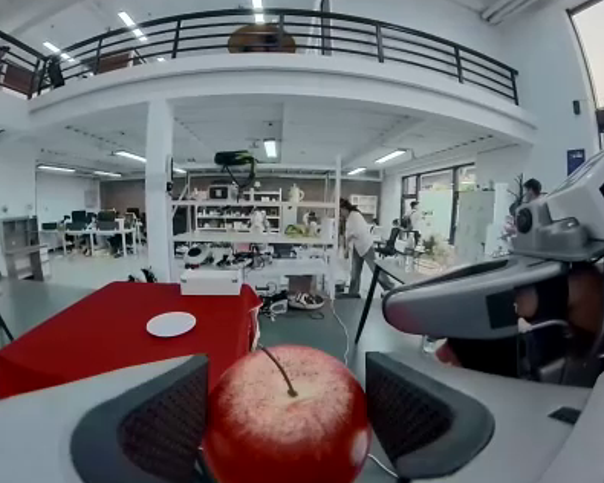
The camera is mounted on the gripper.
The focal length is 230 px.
Q: Which one's further back, point <480, 181> or point <158, 118>?
A: point <480, 181>
Q: Tell me how far into the scene point <360, 200> sits, measured from the camera. Give it in feet. Leave out the unit.
A: 21.0
Q: What's the distance to point <187, 312> from the camera position, in feet? Leave out the unit.
A: 2.4
Q: depth from camera for point <266, 312>
Give it in feet. Leave out the unit.
A: 7.5
Q: How far is point <158, 118> from point <199, 60>, in feet? Leave out the unit.
A: 2.7
